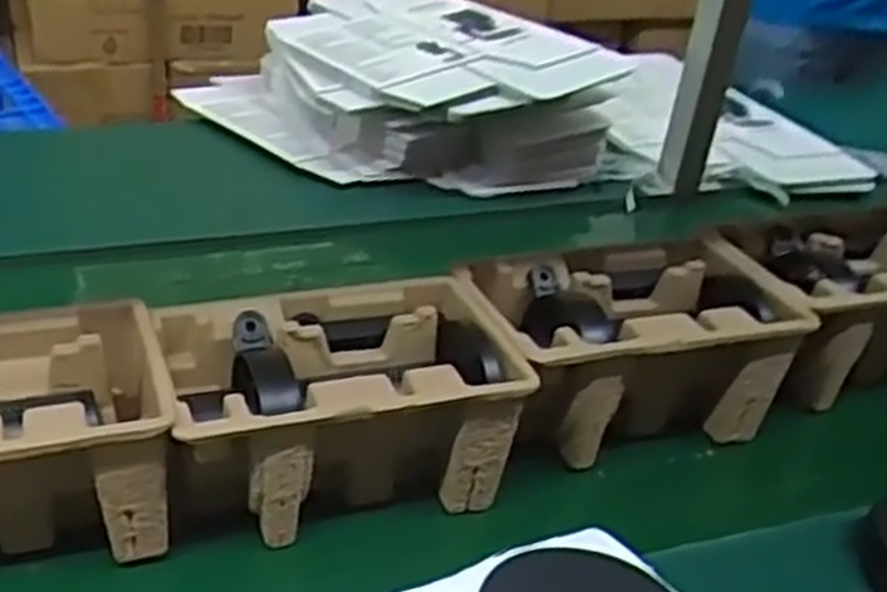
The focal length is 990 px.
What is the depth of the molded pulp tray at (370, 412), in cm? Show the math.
Edge pixels: (172, 431), (538, 387)
Physical size ≈ 24.3 cm
Size in the image = √((538 − 172)² + (431 − 387)²) = 369 px
Depth = focal length × physical size / size in the image = 990 × 24.3 / 369 = 65.2 cm
